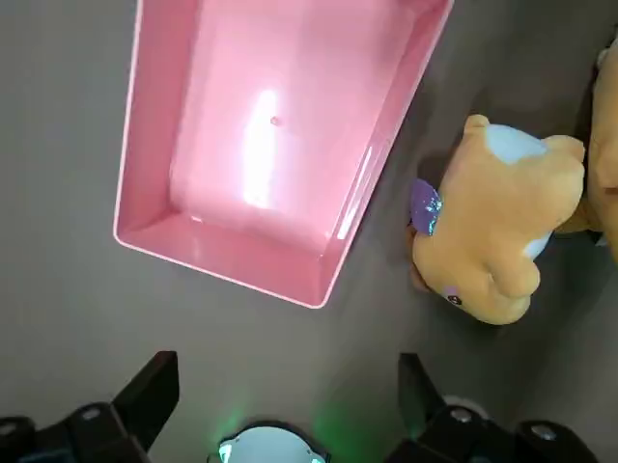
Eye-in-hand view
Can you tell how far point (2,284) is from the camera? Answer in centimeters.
It's 55.9 centimeters away.
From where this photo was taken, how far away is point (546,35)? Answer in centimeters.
Looks like 37.0 centimeters.
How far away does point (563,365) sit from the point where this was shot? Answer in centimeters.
About 53.0 centimeters.
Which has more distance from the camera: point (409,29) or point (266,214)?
Point (266,214) is farther.
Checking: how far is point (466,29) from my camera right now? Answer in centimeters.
37.4 centimeters from the camera.
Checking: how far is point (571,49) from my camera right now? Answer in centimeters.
The camera is 37.3 centimeters from point (571,49).
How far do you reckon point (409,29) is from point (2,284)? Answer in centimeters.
I get 65.6 centimeters.
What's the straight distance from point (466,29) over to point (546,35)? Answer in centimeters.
roughly 7.8 centimeters
